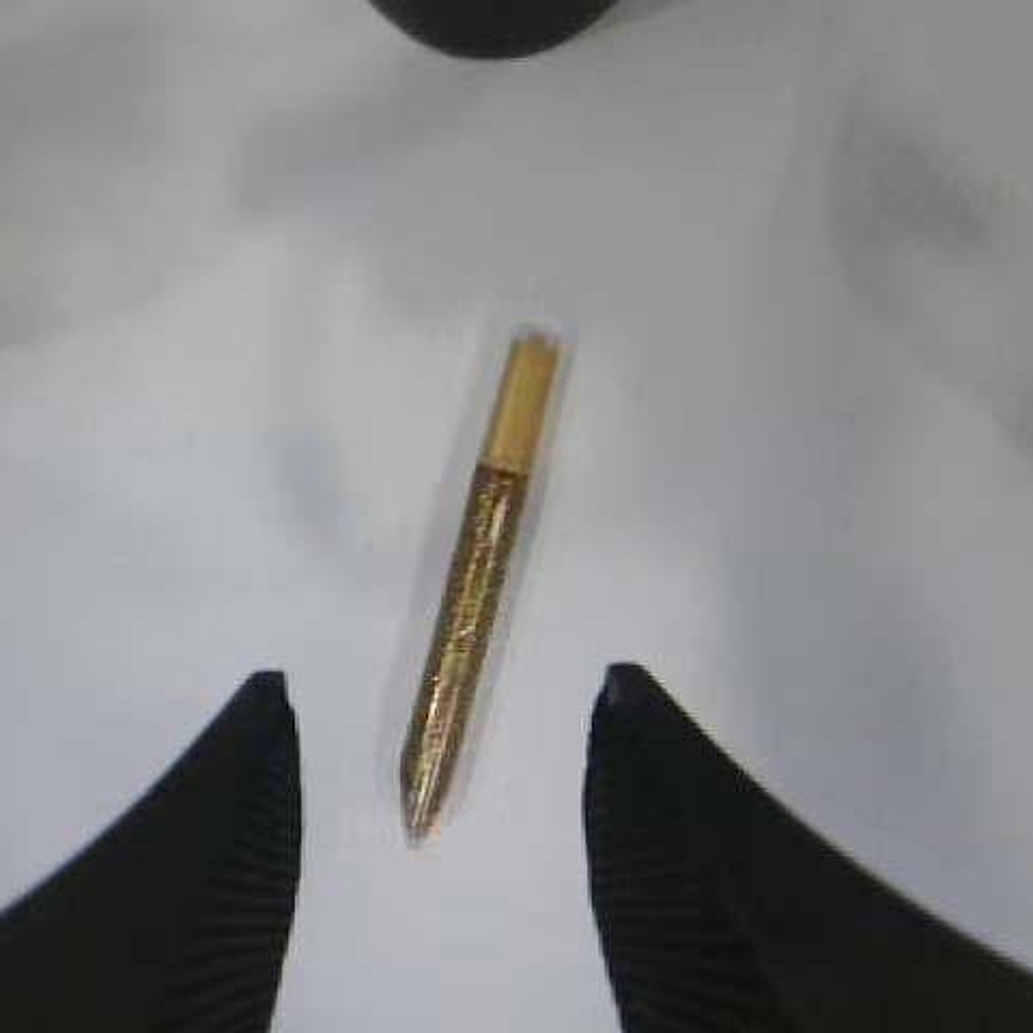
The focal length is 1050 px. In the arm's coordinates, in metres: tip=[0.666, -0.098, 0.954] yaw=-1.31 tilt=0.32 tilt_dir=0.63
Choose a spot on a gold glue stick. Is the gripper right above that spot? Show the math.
Gold glue stick: at (478, 584)
Going straight down, the gripper lands at: (493, 505)
Error right in the image ~ -0.003 m
Error up in the image ~ -0.020 m
Image right, in the arm's axes = (cos(yaw), sin(yaw)) = (cos(-1.31), sin(-1.31)) = (0.258, -0.966)
Image up, in the arm's axes = (-sin(yaw), cos(yaw)) = (0.966, 0.258)
Move = error right * image right + error up * image up = -0.003 * (0.258, -0.966) + (-0.020) * (0.966, 0.258) = (-0.020, -0.002) m
Target = tip + move = (0.666, -0.098) + (-0.020, -0.002) = (0.646, -0.100) m
Length of the move = sqrt((-0.020)**2 + (-0.002)**2) = 0.02010 m
Lined up (within 0.02 m)? 0.02010 >= 0.02, so no
